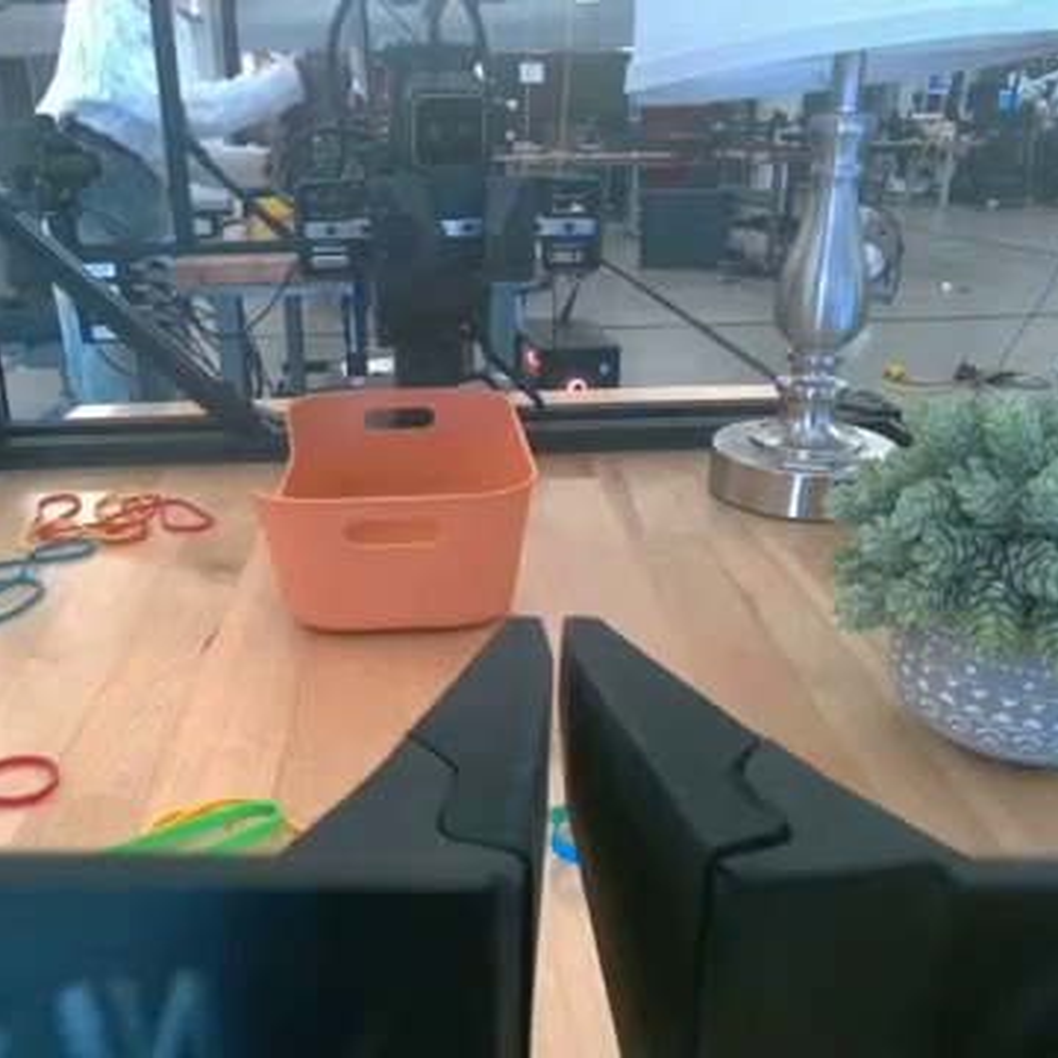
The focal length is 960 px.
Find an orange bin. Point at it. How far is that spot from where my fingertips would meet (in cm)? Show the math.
Where the fingertips would meet: pixel (551, 692), depth ~ 10.9 cm
Orange bin: pixel (395, 512), depth ~ 45.3 cm
Forward = object depth - fingertip depth = 45.3 - 10.9 = 34.4 cm
Right of the fingertips ~ -4.0 cm
Down from the fingertips ~ -2.6 cm
Straight-line distance = sqrt(forward**2 + right**2 + down**2) = sqrt(34.4**2 + (-4.0)**2 + (-2.6)**2) = 34.7 cm
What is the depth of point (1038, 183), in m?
4.414
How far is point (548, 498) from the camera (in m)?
0.680
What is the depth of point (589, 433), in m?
0.770
